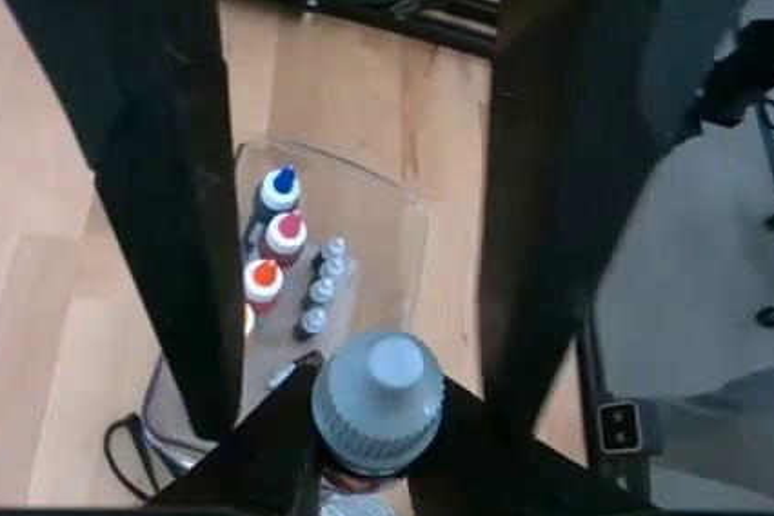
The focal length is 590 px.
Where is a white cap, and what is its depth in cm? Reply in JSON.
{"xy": [377, 396], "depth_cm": 7.7}
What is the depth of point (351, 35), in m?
0.643
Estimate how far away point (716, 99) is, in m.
0.736
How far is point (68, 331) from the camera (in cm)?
45.2
